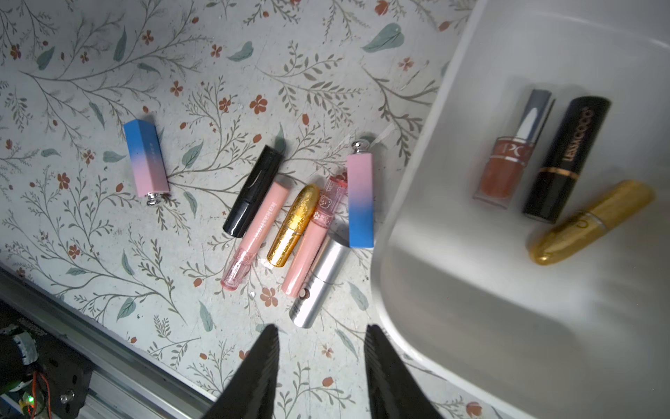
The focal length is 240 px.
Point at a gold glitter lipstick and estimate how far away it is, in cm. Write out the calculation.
Location: (301, 211)
Opposite edges: (273, 265), (315, 185)
Size in pixels = sqrt((315 - 273)^2 + (265 - 185)^2) = 90 px
True size: about 7.6 cm
Distance = focal length * true size / size in pixels = 240 * 7.6 / 90 = 20.3 cm
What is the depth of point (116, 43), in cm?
25.6
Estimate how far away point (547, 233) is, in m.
0.169
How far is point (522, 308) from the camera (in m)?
0.180
